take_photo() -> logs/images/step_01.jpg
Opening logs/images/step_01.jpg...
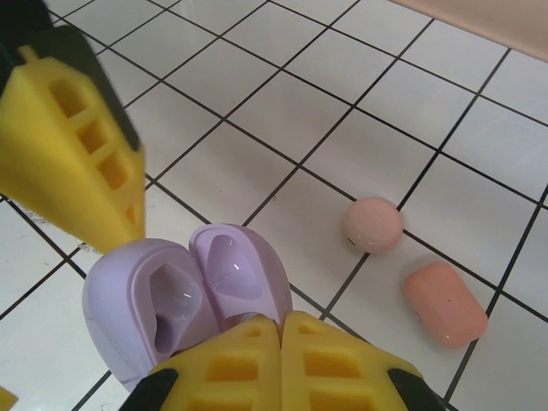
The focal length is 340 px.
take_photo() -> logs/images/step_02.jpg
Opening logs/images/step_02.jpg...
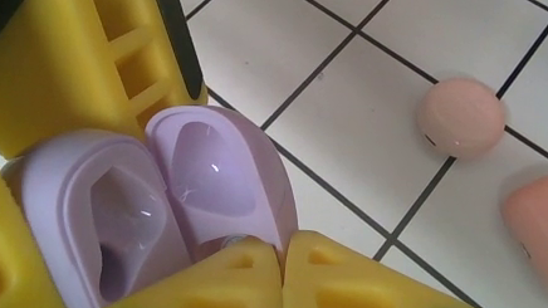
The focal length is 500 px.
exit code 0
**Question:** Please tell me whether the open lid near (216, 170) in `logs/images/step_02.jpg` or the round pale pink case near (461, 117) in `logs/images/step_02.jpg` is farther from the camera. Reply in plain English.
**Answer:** Of the open lid near (216, 170) in `logs/images/step_02.jpg` and the round pale pink case near (461, 117) in `logs/images/step_02.jpg`, the camera is farther from the round pale pink case.

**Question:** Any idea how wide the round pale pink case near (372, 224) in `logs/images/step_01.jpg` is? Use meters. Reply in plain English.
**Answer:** The round pale pink case near (372, 224) in `logs/images/step_01.jpg` is roughly 0.049 m across.

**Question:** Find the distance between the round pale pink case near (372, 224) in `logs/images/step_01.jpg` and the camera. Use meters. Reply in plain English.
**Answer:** The camera depth at the round pale pink case near (372, 224) in `logs/images/step_01.jpg` is 0.278 m.

